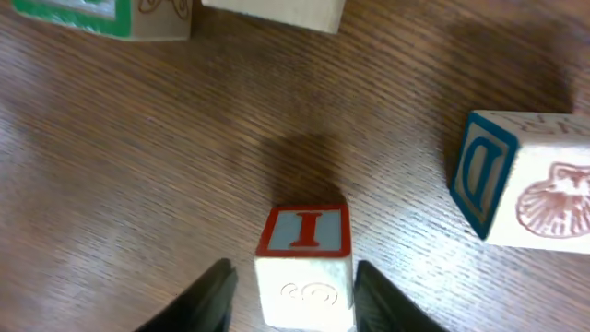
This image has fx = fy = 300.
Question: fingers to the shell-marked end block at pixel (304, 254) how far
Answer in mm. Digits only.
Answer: 12

